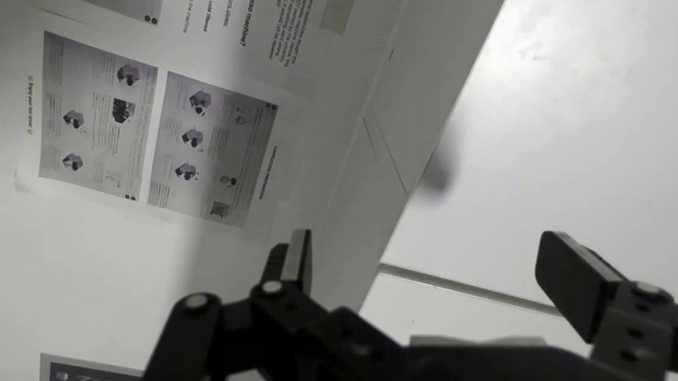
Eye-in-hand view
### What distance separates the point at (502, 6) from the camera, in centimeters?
17 centimeters

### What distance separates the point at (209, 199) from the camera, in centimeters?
52 centimeters

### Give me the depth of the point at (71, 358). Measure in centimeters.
63 centimeters

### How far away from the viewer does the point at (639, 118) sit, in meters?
0.19 meters

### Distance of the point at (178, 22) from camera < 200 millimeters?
nope

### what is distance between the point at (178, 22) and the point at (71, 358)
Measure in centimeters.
53 centimeters

